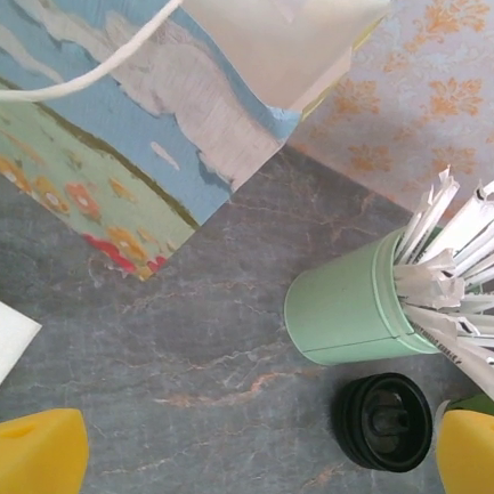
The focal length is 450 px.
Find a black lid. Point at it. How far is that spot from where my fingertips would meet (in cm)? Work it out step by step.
Where the fingertips would meet: pixel (261, 430), depth ≈ 9.4 cm
Black lid: pixel (381, 412), depth ≈ 43.6 cm
Forward = object depth − fingertip depth = 43.6 − 9.4 = 34.2 cm
Right of the fingertips ≈ 12.2 cm
Down from the fingertips ≈ 10.9 cm
Total distance = √(forward² + right² + down²) = √(34.2² + 12.2² + 10.9²) = 37.9 cm
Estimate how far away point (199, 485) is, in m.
0.382
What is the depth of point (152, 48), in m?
0.191
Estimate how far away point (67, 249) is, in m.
0.386
